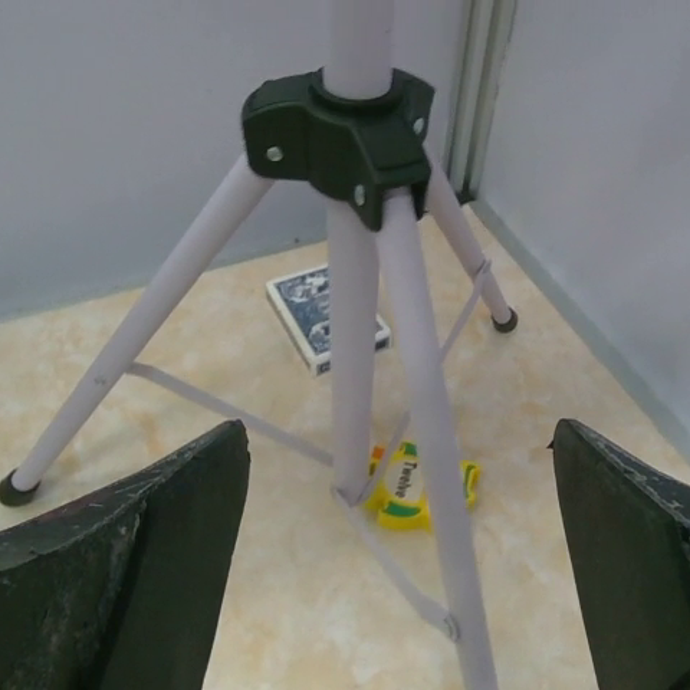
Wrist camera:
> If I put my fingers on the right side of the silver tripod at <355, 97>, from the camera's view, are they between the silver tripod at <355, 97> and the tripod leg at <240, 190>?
no
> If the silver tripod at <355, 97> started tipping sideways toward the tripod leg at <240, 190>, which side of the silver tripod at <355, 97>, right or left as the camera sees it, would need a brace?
left
